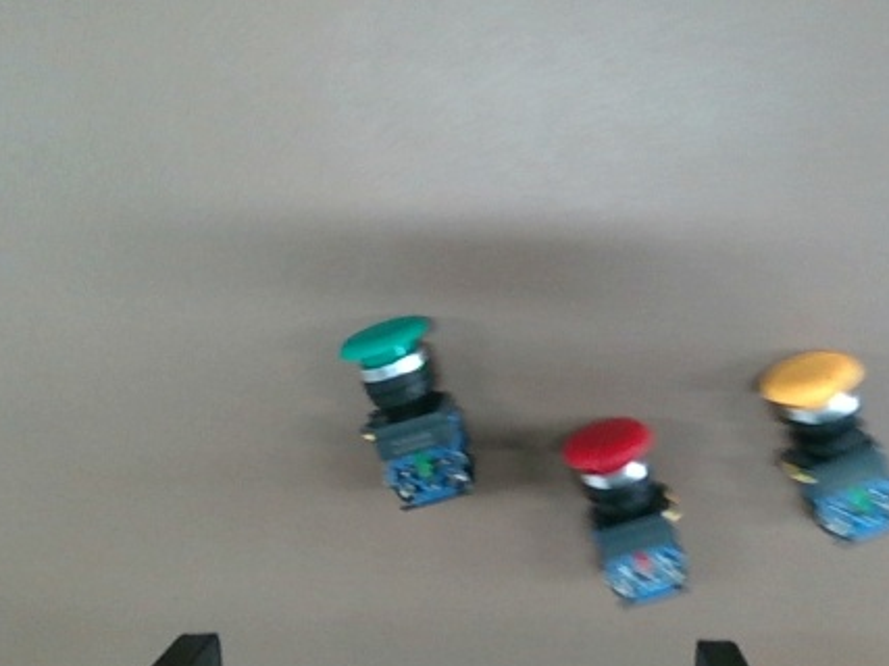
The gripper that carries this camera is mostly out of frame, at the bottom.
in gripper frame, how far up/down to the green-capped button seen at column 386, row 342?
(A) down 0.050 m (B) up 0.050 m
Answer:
(B)
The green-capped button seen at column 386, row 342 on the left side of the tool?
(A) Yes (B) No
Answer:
(A)
